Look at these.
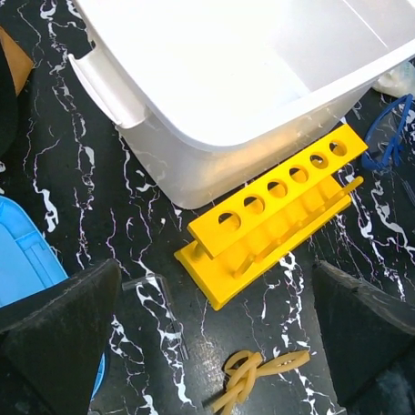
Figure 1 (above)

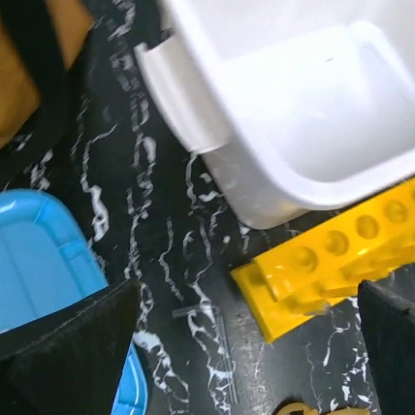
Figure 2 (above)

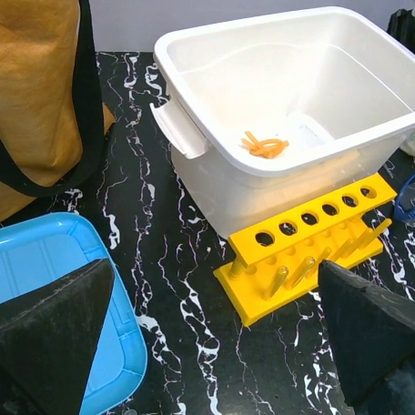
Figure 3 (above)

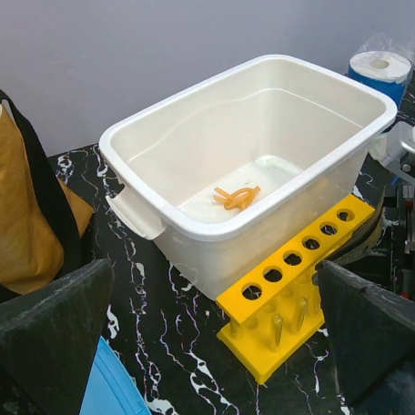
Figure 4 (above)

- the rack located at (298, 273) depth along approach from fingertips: 12.7 cm
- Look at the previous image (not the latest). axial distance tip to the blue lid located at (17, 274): 13.1 cm
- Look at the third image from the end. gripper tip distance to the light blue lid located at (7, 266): 27.6 cm
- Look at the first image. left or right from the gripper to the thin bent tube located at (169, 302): Left
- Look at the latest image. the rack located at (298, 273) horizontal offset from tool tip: Right 9.0 cm
